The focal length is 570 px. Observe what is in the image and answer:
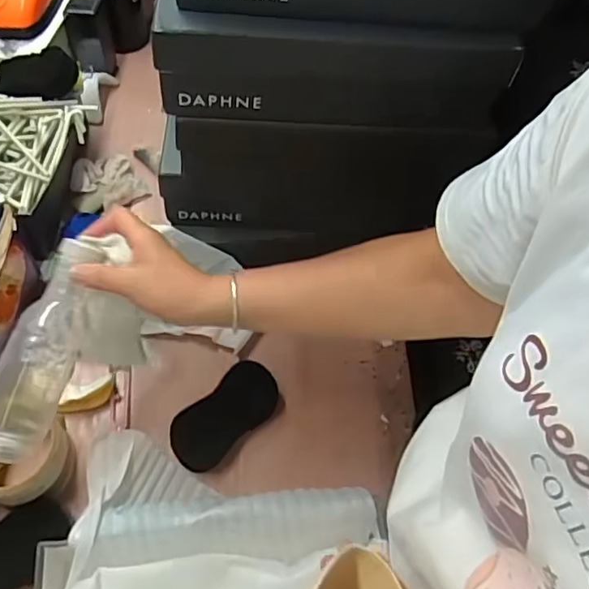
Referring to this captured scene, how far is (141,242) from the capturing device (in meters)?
0.496

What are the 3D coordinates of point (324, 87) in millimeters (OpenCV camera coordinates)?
(25, -175, 465)

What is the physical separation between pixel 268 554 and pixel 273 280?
0.249m

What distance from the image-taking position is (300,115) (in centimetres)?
49.9

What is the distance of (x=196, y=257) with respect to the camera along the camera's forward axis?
66.7 centimetres

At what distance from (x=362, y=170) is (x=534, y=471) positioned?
1.162 ft

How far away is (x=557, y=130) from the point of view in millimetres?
287

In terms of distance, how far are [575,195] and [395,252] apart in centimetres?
20.3

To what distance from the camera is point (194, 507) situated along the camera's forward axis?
543 millimetres

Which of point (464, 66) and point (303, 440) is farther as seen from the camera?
point (303, 440)

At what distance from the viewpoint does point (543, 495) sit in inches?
11.10

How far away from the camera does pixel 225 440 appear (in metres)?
0.645

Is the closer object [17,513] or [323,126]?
[323,126]

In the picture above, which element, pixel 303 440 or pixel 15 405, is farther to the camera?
pixel 303 440

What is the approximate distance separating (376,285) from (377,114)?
0.517 feet

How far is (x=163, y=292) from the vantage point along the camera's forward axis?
1.582 ft

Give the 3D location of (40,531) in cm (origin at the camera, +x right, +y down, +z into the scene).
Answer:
(-24.6, 22.4, 57.8)

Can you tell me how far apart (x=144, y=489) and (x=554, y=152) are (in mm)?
476

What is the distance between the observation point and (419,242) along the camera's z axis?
1.528ft

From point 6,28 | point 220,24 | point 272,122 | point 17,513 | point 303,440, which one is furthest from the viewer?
point 6,28

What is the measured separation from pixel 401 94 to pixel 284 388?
353 millimetres

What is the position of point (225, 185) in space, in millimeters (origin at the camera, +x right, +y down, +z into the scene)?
(-73, -115, 585)

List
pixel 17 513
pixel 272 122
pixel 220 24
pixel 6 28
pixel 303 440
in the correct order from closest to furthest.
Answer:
1. pixel 220 24
2. pixel 272 122
3. pixel 17 513
4. pixel 303 440
5. pixel 6 28
